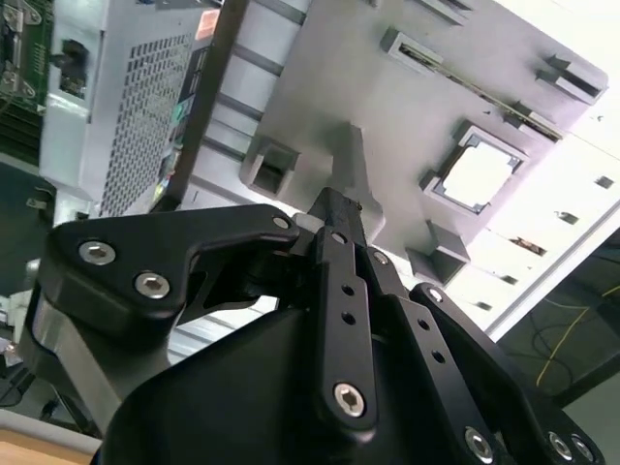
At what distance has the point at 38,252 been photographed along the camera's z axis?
0.260 m

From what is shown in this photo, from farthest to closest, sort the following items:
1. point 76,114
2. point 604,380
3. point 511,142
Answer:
point 604,380, point 511,142, point 76,114

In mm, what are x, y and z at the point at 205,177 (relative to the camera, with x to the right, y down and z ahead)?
(-92, -46, 344)

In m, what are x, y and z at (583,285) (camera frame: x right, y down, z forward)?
(0.978, 0.198, 1.348)

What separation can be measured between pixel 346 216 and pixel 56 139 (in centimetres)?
12.0

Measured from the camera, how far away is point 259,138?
1.040 ft

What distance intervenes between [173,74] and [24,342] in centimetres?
18.4

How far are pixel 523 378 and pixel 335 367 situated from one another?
2.24 inches

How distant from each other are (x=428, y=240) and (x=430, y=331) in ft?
0.904

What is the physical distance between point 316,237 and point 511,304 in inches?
13.99

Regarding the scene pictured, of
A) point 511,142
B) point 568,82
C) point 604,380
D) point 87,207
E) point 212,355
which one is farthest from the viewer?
point 604,380

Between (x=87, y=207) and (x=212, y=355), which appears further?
(x=87, y=207)

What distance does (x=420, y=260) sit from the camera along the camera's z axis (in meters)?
0.352

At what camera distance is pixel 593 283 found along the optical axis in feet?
4.401

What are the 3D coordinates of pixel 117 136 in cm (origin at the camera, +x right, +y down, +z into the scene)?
(-9.1, -4.4, 18.1)

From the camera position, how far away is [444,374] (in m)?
0.080

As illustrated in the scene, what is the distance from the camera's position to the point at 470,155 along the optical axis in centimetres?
29.7

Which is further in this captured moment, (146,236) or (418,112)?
(418,112)

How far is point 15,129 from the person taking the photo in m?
0.311

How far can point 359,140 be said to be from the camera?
0.908 ft

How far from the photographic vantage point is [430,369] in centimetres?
7.9

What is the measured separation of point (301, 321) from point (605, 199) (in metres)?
0.358
